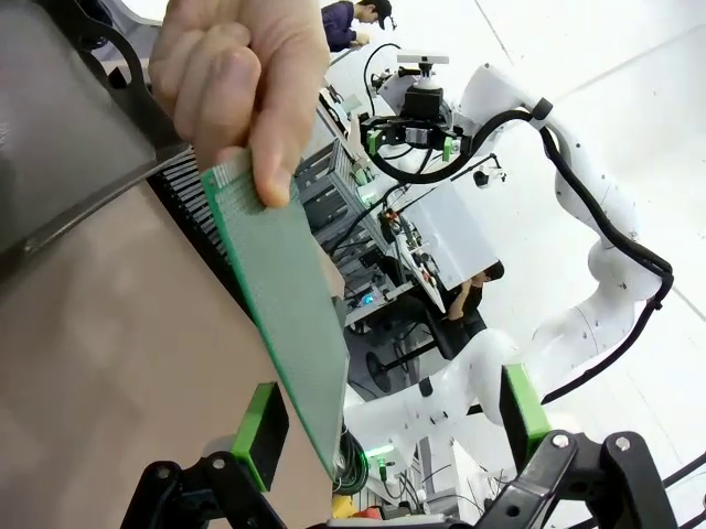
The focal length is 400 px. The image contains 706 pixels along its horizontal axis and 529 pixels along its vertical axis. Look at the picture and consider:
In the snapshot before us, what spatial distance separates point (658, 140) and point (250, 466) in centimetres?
537.2

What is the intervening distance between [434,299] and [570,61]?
333.3 cm

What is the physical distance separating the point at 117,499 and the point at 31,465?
3.31 inches

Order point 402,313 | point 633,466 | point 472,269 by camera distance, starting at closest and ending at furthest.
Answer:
point 633,466 < point 472,269 < point 402,313

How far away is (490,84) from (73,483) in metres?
0.879

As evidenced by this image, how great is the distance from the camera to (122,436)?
0.304 m

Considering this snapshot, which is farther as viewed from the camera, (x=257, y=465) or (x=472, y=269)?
(x=472, y=269)

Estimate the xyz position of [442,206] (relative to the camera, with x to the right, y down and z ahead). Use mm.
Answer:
(741, -501, 2924)

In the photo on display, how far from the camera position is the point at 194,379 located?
18.62 inches

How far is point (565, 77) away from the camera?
12.315 feet

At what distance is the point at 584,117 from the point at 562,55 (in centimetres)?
76.5

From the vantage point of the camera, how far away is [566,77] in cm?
375.0

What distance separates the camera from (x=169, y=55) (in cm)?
16.6

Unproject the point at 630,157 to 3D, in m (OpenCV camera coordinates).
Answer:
(3.432, -1.394, 3.805)

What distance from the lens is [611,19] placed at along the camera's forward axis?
10.250ft

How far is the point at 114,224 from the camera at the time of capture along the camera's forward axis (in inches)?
18.23

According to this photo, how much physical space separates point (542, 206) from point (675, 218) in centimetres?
158.7

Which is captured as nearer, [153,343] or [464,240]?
[153,343]

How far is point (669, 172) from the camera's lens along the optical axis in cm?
339.9

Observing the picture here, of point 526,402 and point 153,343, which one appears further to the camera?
point 153,343

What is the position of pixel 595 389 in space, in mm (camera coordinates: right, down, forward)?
(2478, 1151, 3308)

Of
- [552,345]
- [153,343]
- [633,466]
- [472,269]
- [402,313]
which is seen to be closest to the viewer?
[633,466]

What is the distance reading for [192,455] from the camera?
0.382 metres
